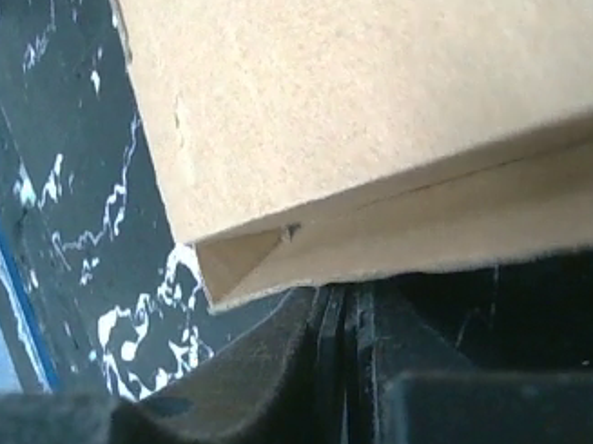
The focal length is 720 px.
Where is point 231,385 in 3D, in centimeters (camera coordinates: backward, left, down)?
(-8.3, 0.7, 1.8)

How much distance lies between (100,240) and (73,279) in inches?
1.69

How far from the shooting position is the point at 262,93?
118mm

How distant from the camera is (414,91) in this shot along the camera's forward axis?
3.59 inches

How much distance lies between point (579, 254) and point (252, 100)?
6.0cm

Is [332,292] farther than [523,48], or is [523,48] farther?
[332,292]

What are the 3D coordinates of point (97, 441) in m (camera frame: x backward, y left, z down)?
(-0.039, 0.010, 0.011)

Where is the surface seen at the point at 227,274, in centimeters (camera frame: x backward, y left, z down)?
(-15.1, 1.4, 1.1)

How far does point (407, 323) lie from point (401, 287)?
0.018 meters

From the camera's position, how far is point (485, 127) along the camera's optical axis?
8.4cm

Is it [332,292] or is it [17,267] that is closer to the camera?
[332,292]

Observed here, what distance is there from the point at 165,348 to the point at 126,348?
3.7 centimetres

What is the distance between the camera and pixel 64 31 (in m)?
0.264

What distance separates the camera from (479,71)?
82 millimetres

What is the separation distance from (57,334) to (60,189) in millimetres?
85

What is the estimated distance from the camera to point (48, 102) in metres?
0.292

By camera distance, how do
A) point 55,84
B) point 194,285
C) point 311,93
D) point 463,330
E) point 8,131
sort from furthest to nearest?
point 8,131 → point 55,84 → point 194,285 → point 463,330 → point 311,93

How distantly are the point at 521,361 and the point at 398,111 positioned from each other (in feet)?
0.192

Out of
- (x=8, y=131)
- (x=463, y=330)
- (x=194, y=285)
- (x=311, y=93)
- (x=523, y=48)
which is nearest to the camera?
(x=523, y=48)

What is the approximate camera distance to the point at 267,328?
104 mm

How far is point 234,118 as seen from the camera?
0.412 ft

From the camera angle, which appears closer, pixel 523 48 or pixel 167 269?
pixel 523 48

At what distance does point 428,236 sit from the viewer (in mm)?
115
